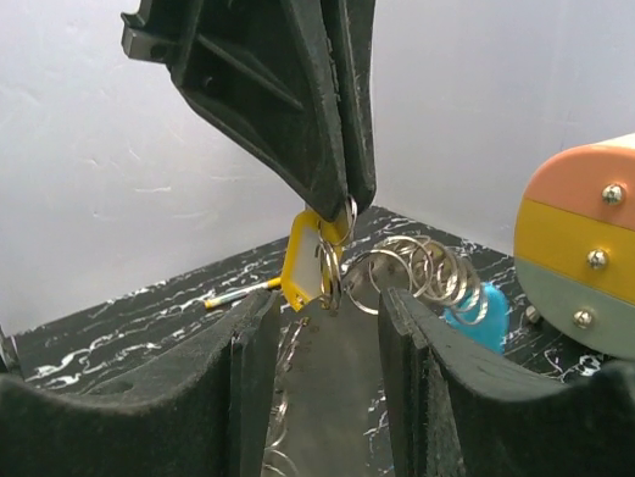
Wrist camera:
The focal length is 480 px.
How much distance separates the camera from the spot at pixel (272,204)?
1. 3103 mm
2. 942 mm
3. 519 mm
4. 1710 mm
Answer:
2
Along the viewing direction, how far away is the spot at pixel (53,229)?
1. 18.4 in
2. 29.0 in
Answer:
2
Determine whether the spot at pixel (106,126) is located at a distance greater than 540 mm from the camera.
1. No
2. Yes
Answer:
2
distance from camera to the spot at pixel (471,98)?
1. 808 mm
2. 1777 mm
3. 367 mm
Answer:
1
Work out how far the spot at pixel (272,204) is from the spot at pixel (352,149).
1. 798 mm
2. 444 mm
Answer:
1
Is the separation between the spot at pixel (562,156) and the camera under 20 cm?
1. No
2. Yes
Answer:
1
